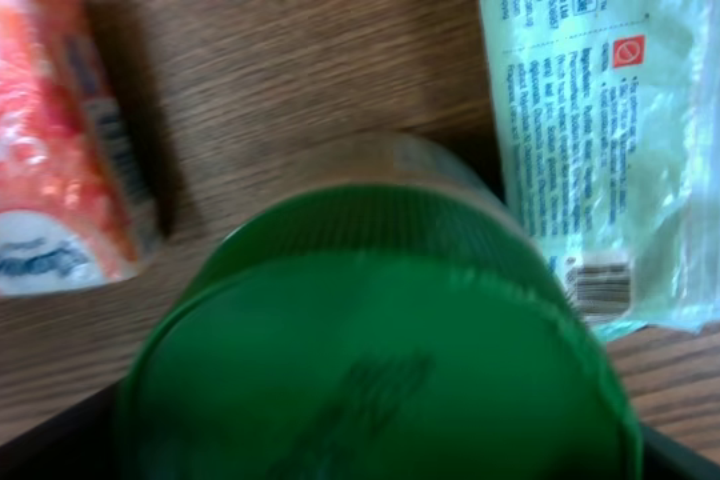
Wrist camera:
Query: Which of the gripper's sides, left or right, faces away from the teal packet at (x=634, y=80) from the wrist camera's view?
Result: left
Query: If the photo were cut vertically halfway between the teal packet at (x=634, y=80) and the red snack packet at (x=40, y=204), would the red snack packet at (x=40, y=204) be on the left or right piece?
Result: left
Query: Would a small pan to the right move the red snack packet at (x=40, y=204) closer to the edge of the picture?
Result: yes
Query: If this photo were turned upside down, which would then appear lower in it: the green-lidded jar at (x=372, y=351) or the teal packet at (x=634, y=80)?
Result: the teal packet
